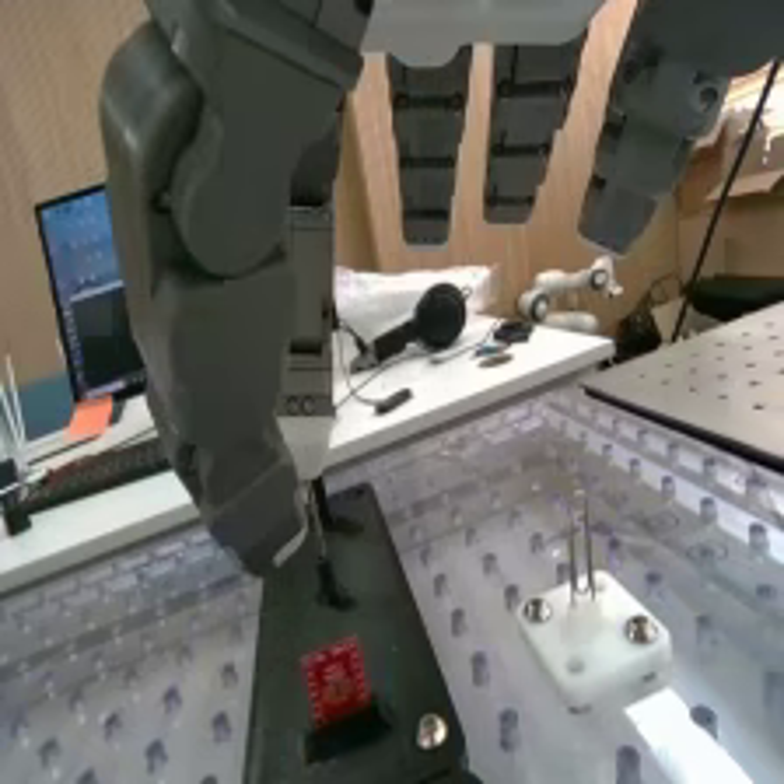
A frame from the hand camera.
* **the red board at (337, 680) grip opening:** 1.8 centimetres
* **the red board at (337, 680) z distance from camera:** 15.5 centimetres
